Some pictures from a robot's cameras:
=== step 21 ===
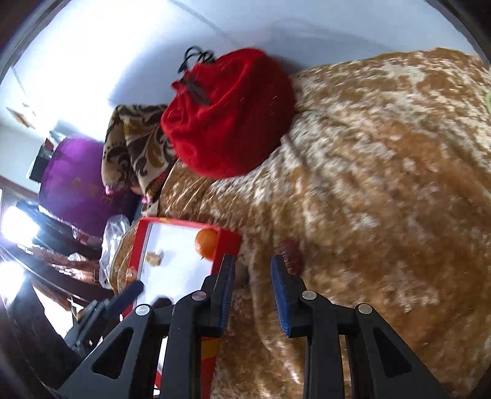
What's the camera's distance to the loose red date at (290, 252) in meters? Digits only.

0.135

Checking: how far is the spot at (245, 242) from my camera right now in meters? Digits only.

0.176

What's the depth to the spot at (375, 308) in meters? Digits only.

0.091

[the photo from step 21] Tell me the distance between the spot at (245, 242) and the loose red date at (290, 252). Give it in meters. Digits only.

0.053

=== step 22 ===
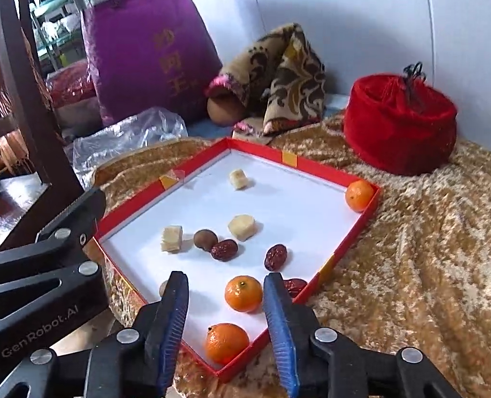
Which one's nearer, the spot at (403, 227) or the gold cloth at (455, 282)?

gold cloth at (455, 282)

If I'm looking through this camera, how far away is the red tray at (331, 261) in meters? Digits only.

0.258

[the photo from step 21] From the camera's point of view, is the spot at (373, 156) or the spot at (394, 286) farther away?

spot at (373, 156)

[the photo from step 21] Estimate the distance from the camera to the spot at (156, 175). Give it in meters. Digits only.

0.306

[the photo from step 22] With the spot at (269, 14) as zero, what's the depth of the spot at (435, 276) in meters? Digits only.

-0.315

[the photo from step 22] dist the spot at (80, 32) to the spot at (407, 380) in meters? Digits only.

1.474

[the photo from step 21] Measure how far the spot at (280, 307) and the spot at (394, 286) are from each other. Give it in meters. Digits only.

0.078

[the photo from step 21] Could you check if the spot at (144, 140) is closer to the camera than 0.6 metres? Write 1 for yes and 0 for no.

1

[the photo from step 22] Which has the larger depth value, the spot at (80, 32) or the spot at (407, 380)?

spot at (80, 32)

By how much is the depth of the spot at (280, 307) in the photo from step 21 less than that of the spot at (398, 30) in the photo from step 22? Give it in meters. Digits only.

0.289

